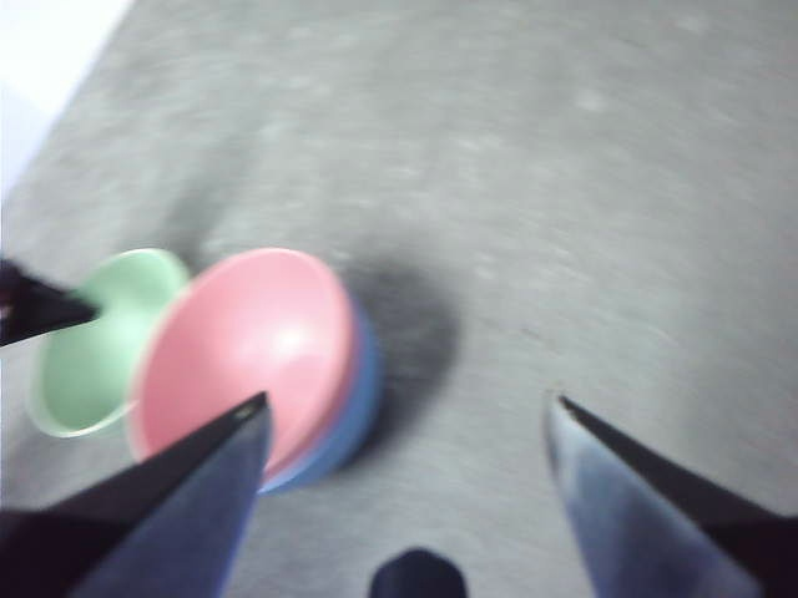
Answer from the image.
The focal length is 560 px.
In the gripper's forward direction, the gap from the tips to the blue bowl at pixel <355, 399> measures 14.8 cm.
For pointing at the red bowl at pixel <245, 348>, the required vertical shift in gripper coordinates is down.
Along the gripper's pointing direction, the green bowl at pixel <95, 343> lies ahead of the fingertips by 30.1 cm.
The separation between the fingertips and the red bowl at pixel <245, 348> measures 28.8 cm.
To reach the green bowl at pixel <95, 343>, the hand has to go left.
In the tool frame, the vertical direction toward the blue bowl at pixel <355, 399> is down.
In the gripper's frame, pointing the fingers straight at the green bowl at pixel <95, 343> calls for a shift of 25.5 cm left and 12.9 cm down.
